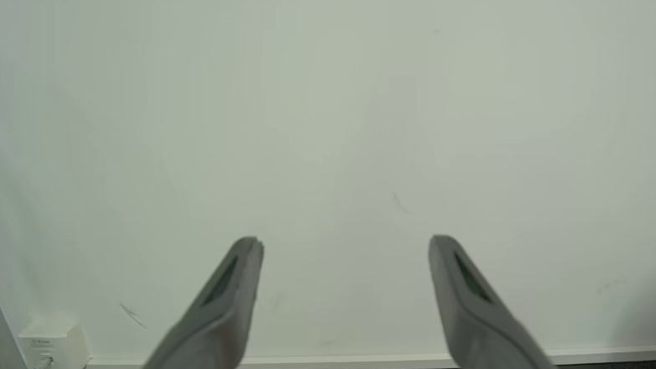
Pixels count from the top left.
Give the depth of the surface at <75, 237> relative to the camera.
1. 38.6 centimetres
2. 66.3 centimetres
2
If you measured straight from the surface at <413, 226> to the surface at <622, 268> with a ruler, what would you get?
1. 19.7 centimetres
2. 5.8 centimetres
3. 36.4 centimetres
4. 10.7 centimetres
3
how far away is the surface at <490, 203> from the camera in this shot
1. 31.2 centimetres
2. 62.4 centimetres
2
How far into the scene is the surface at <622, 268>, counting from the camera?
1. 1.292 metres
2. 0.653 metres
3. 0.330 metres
2
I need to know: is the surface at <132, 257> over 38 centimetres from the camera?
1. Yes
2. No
1
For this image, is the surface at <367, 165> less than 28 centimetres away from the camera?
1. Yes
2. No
2
